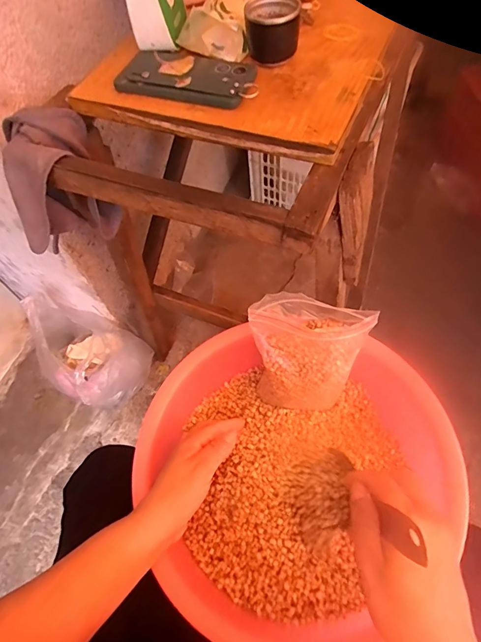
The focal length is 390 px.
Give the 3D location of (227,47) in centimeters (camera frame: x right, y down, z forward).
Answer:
(-1.5, -33.4, 47.7)

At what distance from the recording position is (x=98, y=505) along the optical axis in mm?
503

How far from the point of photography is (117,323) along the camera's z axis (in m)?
0.921

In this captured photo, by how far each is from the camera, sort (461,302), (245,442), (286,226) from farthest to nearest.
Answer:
(461,302), (245,442), (286,226)

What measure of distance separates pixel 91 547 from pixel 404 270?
1070mm

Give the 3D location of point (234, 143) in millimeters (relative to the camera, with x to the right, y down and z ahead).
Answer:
(-7, -203, 444)

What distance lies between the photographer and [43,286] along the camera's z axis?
2.865 feet

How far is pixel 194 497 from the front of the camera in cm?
35.2

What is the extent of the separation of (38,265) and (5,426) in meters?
0.434

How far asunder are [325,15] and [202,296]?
716 mm

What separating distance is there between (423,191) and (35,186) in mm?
1217

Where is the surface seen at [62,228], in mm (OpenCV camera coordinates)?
(-246, -128, 540)

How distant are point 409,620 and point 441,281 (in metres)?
1.035

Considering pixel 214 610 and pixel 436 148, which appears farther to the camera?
pixel 436 148

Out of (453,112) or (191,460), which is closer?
(191,460)

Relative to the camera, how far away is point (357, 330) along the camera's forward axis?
365 millimetres

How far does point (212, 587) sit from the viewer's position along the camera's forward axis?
38.8 centimetres

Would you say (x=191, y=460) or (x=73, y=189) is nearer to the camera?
(x=191, y=460)

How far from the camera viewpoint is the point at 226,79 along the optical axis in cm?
45.8

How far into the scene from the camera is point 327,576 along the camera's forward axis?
0.366 metres

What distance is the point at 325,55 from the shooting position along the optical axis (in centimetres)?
49.0

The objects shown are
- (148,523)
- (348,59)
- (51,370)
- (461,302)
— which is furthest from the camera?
(461,302)

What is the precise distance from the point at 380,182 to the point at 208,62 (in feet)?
1.173
